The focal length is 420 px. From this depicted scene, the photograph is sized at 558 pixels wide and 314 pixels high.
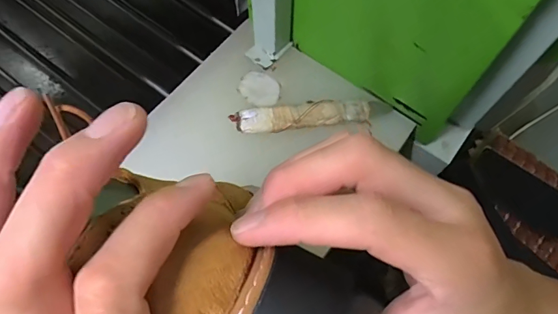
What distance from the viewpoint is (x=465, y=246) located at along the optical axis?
159 millimetres

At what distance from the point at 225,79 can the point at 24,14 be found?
2.160ft

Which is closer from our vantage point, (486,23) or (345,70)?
(486,23)

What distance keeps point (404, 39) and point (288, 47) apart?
15.0 cm

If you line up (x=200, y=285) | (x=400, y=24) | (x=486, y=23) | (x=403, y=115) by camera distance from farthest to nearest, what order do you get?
1. (x=403, y=115)
2. (x=400, y=24)
3. (x=486, y=23)
4. (x=200, y=285)

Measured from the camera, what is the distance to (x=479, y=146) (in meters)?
0.681

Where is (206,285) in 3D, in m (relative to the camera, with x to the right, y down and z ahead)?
(-0.026, 0.045, 0.149)

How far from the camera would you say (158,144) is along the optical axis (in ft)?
1.493

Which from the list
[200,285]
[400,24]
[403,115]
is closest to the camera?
[200,285]

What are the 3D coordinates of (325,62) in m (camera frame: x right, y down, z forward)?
(0.055, -0.111, 0.489)

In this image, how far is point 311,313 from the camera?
0.506ft

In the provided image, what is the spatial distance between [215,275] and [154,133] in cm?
33.0

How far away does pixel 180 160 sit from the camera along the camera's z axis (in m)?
0.460

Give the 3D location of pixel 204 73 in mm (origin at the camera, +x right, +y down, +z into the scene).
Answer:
(-83, -93, 469)

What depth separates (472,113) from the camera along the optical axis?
45.8 cm

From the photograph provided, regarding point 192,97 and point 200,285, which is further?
point 192,97

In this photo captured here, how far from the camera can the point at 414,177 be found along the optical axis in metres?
0.170

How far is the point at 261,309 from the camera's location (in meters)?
0.153

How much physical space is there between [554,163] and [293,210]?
1.489 meters

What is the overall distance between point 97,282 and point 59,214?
2.3 cm

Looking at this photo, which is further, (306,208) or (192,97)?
(192,97)

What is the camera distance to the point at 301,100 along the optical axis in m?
0.458

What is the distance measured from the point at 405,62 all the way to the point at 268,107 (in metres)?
0.147
